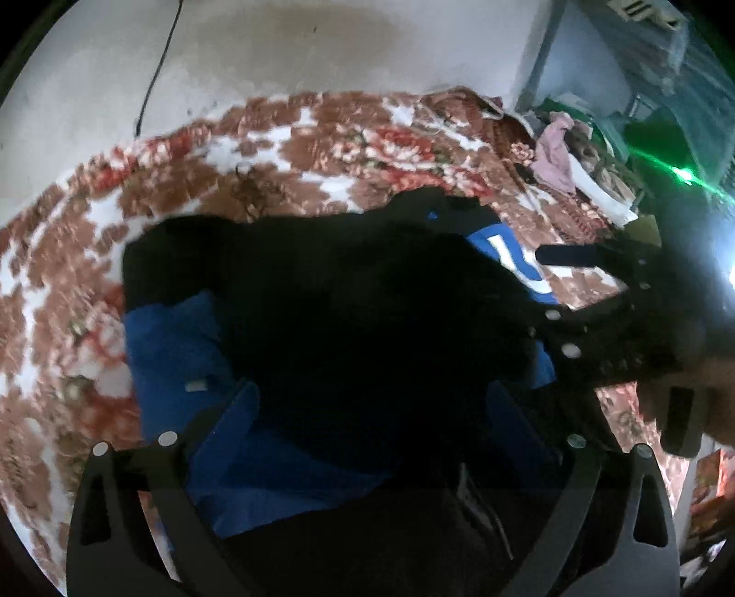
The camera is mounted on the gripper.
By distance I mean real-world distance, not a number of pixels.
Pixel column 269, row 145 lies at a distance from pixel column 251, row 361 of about 47.8 centimeters.
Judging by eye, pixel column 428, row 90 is 71.2 centimeters from the camera.
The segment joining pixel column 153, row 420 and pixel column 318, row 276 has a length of 20.0 centimeters.
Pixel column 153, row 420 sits 17.5 centimeters from the camera.
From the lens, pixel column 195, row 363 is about 20.0 centimeters away.
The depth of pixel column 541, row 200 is 63.6 centimeters.
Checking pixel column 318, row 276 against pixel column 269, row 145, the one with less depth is pixel column 318, row 276.
